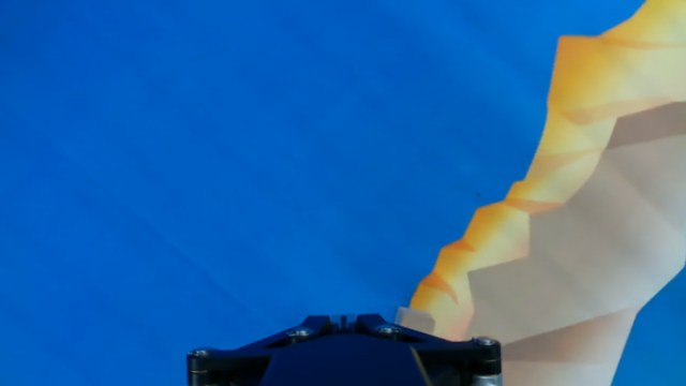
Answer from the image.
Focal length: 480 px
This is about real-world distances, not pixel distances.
| the spot at (622, 290) / the spot at (233, 283) distance | 24.3 centimetres. |
| range to the spot at (51, 255) | 28.8 centimetres. |
| distance from camera to the spot at (28, 70) | 28.0 centimetres. |
| the spot at (233, 283) depth | 29.4 centimetres. |
| d(the spot at (130, 234), the spot at (59, 262)) | 4.5 centimetres. |
| camera range to the spot at (130, 234) | 28.9 centimetres. |
